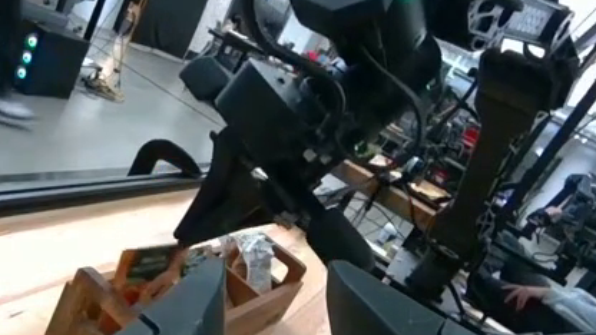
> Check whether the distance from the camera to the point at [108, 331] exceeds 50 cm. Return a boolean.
False
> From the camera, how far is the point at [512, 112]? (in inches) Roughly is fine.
Around 22 in
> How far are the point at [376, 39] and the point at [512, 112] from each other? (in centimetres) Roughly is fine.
Around 35 cm
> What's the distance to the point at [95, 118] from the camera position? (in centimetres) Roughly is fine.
Around 308 cm
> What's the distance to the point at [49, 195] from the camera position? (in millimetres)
Around 443 mm
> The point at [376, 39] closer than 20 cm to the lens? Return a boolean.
False
